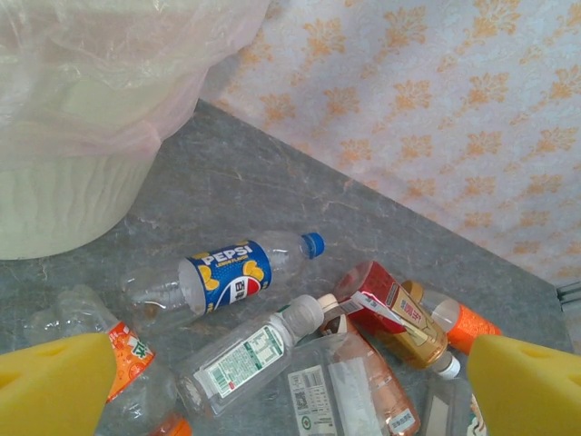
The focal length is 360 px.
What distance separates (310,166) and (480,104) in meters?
0.249

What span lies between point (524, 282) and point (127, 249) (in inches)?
29.23

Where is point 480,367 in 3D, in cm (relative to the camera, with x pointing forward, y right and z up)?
(8.8, 4.9, -3.7)

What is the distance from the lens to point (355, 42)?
0.437 m

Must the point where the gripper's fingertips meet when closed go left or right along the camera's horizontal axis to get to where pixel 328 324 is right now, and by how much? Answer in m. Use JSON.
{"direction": "right", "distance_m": 0.047}

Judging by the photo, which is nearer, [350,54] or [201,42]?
[201,42]

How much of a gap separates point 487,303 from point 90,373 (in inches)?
26.80

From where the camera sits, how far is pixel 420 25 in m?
0.411

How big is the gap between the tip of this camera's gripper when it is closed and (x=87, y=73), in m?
0.138

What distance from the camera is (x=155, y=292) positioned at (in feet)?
1.006

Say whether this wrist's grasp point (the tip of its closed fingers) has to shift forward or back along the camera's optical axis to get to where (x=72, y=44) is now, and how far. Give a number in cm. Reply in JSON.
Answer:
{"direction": "forward", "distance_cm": 3.7}

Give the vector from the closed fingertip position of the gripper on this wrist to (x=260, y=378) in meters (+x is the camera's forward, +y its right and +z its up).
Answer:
(0.220, -0.023, -0.106)

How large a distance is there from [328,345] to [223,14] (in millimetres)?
281

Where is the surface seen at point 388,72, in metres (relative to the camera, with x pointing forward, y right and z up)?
(0.462, 0.134, 0.191)

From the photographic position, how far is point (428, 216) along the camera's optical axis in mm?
655

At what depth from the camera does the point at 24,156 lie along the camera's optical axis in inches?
6.88

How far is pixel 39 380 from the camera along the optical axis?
0.223ft

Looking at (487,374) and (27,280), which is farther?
(27,280)

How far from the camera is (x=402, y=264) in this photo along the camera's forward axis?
0.559 m

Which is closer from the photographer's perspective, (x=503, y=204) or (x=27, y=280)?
(x=27, y=280)

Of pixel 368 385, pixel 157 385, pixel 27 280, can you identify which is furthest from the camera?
pixel 368 385

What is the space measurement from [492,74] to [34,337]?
550 mm

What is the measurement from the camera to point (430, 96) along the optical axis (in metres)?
0.480

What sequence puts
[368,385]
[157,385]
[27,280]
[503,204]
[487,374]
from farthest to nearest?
[503,204] > [368,385] > [27,280] > [157,385] > [487,374]

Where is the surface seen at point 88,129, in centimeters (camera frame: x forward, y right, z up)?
(17.8, -9.9, 4.5)

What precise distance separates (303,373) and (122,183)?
24.3 cm

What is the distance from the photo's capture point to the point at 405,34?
42.1 centimetres
